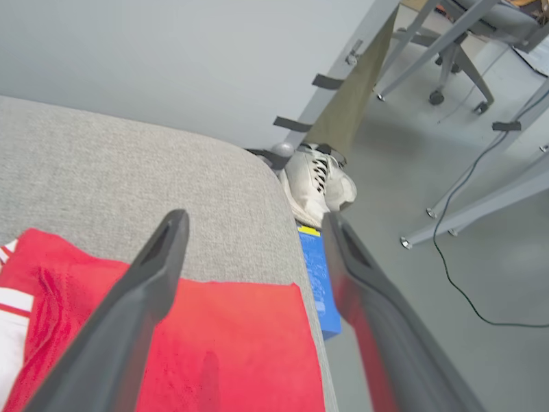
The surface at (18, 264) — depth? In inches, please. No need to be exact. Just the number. 8
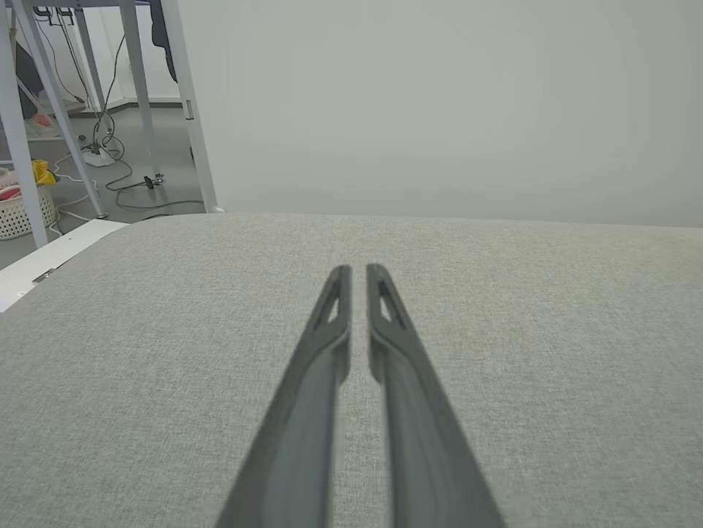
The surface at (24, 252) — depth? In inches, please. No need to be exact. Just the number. 42
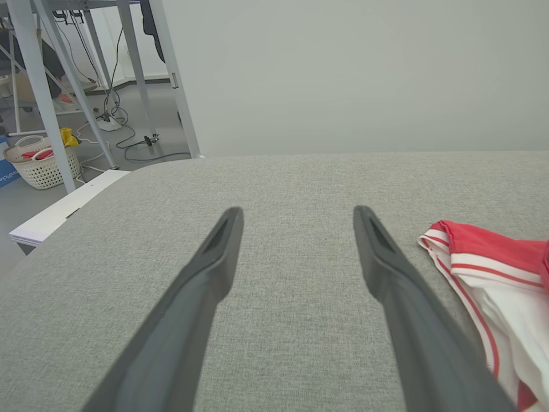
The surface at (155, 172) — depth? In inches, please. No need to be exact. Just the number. 18
